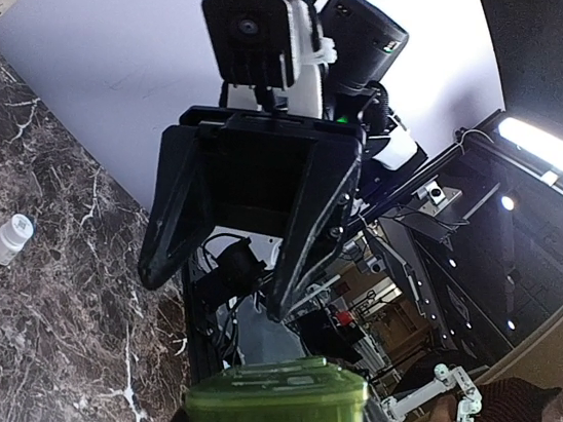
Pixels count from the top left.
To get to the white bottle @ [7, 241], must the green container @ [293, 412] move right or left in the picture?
Left
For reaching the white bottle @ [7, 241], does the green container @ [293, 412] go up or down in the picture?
Up
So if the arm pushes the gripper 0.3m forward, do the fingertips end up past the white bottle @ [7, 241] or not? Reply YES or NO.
YES
